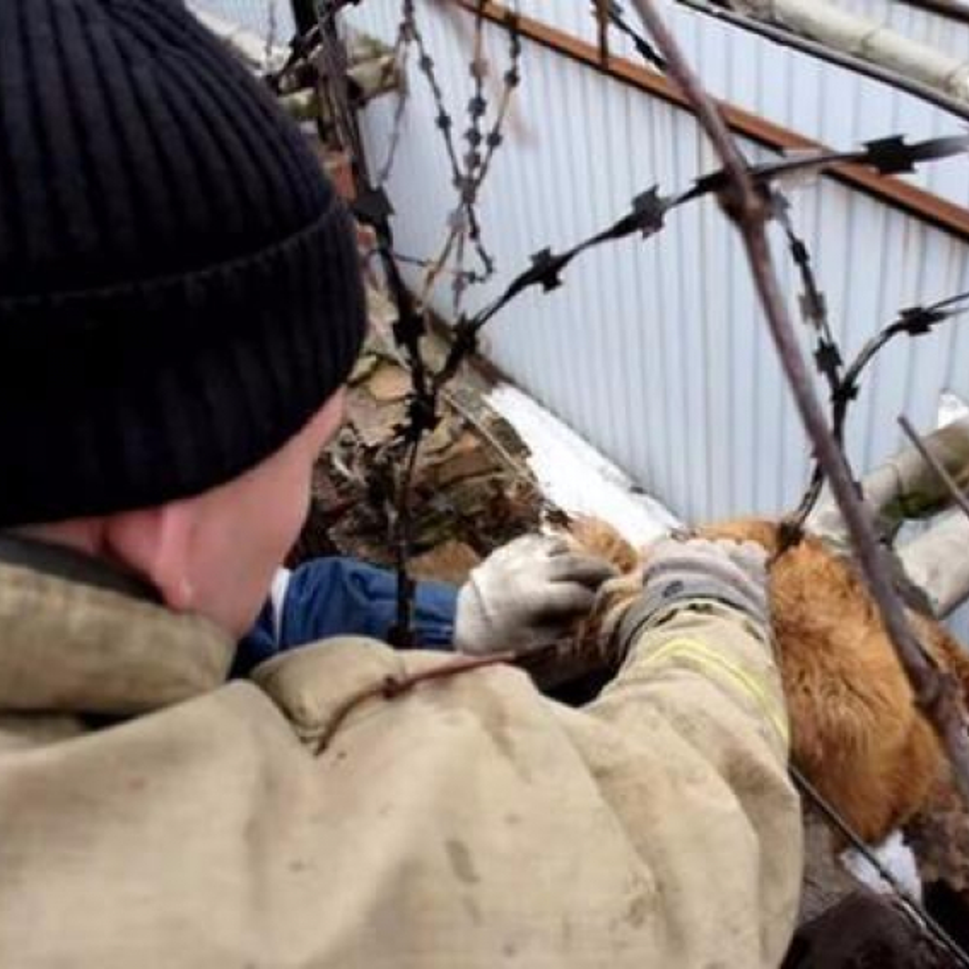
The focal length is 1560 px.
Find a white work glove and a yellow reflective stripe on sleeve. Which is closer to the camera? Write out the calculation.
White work glove: at (527, 595), depth ≈ 150.0 cm
Yellow reflective stripe on sleeve: at (727, 672), depth ≈ 125.0 cm
Depths: 125.0 < 150.0
Closer to the camera: yellow reflective stripe on sleeve
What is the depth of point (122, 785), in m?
0.91
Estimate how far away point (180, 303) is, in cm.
95.6
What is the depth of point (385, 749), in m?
1.00
